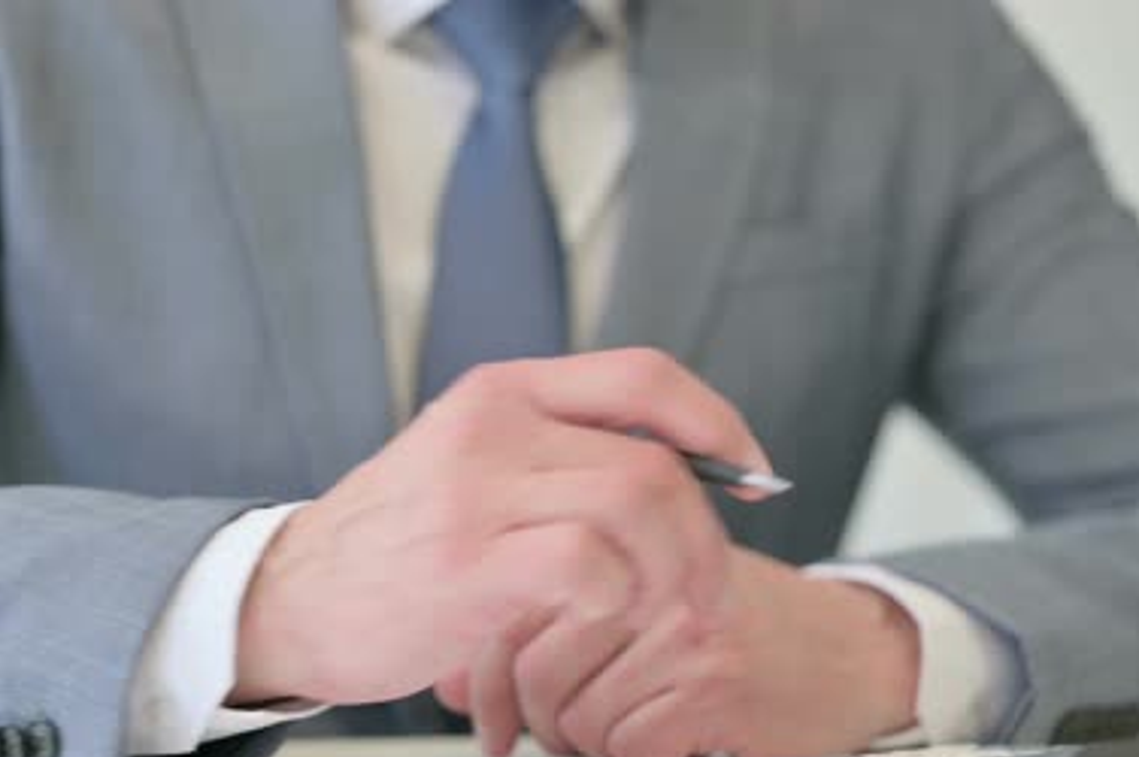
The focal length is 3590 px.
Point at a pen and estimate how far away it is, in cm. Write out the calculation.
Position in the image: (734, 473)
Edge pixels: (680, 455), (789, 489)
Size in pixels = sqrt((789 - 680)**2 + (489 - 455)**2) = 114 px
Real size ~ 3.3 cm
Depth = focal length * real size / size in pixels = 3590 * 3.3 / 114 = 103.9 cm
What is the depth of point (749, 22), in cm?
150.8
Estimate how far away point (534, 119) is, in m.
1.43
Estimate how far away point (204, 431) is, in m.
1.34
